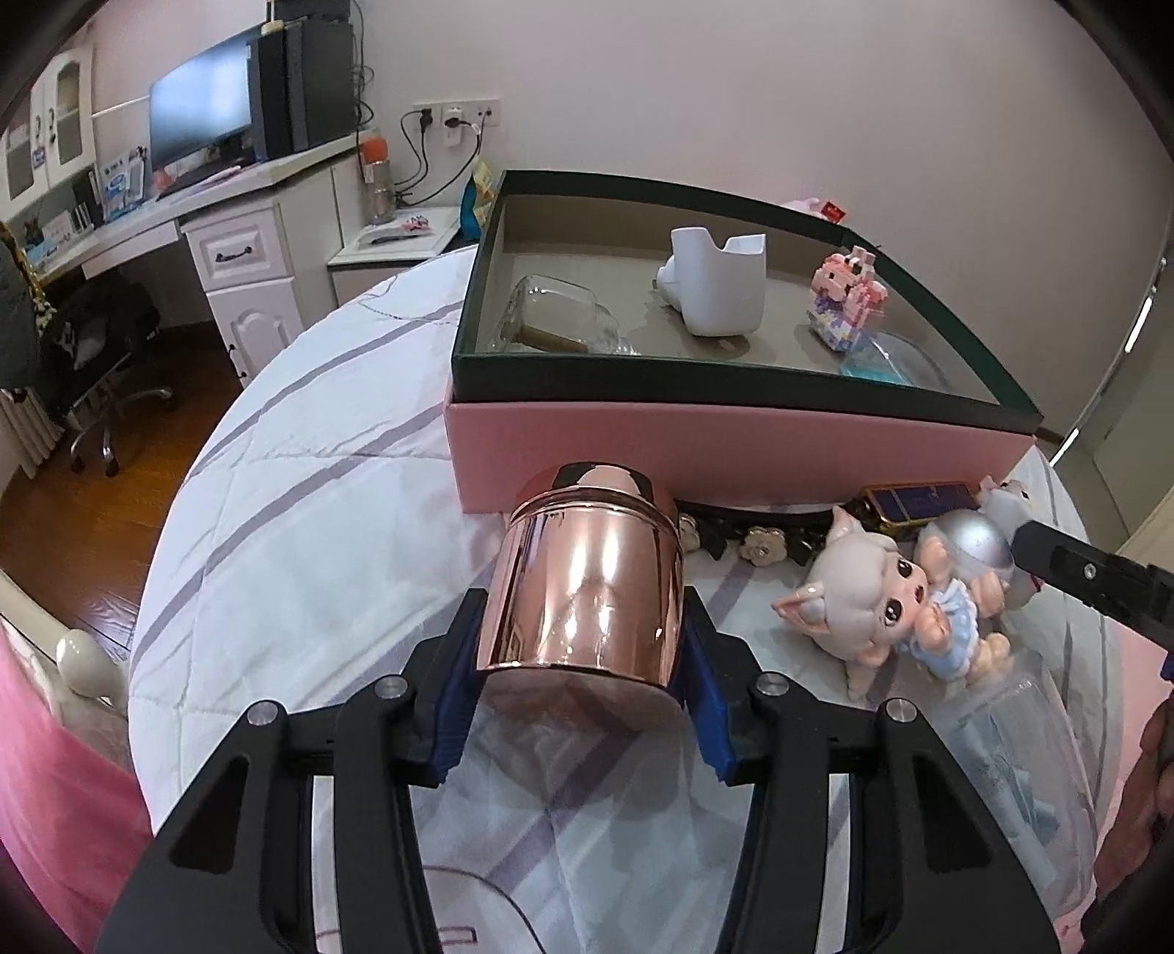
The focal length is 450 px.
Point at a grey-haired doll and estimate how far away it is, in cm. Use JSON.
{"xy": [882, 602], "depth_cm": 10.3}
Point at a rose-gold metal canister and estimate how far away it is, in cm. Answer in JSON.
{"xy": [588, 580], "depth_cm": 8.5}
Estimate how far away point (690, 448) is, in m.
0.130
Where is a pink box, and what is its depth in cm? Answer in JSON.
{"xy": [734, 446], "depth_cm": 13.1}
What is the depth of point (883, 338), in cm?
19.0
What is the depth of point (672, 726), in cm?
10.4
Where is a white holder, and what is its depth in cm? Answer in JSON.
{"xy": [722, 283], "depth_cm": 19.1}
